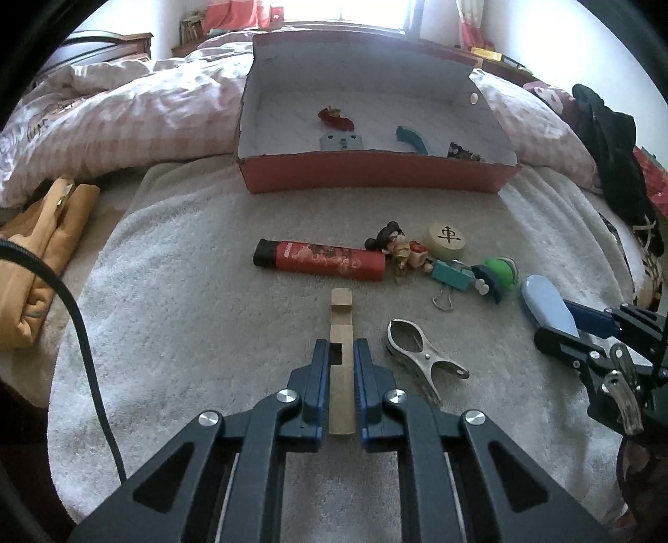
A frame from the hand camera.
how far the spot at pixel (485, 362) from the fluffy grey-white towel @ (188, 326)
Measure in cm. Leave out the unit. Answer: 17.7
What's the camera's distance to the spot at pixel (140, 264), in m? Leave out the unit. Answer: 0.158
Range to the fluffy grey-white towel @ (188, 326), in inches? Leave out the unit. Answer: 5.2
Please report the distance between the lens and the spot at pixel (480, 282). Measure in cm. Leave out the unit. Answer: 14.7
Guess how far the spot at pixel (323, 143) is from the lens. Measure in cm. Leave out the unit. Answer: 23.0
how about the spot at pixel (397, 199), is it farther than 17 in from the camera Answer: no
